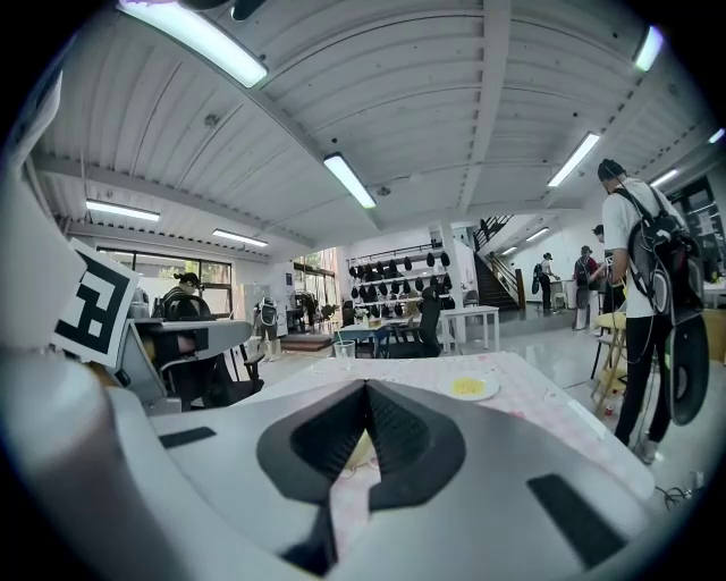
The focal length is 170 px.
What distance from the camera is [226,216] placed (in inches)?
91.95

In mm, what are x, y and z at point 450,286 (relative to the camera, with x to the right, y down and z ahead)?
(1539, -136, 2926)

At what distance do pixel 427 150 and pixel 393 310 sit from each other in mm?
2728

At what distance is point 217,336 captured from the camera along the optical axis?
12.1cm

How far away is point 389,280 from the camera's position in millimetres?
3323

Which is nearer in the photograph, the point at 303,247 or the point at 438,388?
the point at 438,388

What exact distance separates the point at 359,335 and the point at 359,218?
2560 mm

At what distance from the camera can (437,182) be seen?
2.51m

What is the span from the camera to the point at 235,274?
4073 mm

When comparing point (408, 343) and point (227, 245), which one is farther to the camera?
point (227, 245)

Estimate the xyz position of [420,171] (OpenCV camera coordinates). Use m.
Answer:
(0.834, -1.889, 2.252)

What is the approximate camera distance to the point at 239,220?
2.60 m

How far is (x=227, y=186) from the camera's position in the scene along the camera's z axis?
6.130ft

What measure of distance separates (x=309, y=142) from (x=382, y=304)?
9.353 feet

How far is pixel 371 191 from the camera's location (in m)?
2.62

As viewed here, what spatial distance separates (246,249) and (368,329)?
14.077 feet

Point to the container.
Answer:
(356, 453)
